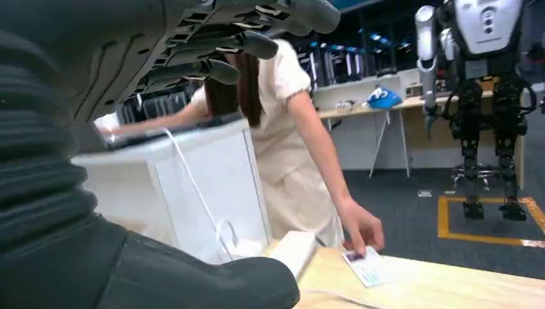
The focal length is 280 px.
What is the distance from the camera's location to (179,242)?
13.19 inches
